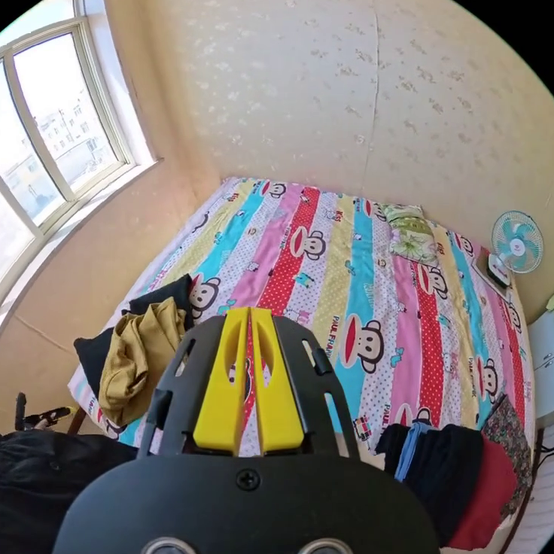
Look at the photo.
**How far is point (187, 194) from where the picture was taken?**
It's roughly 1.752m from the lens.

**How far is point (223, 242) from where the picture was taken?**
It's roughly 1.104m from the lens.

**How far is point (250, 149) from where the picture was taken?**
It's roughly 1.440m from the lens.

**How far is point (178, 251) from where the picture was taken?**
It's roughly 1.043m from the lens.

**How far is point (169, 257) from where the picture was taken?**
It's roughly 1.014m from the lens.

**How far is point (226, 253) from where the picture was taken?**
It's roughly 1.044m from the lens.

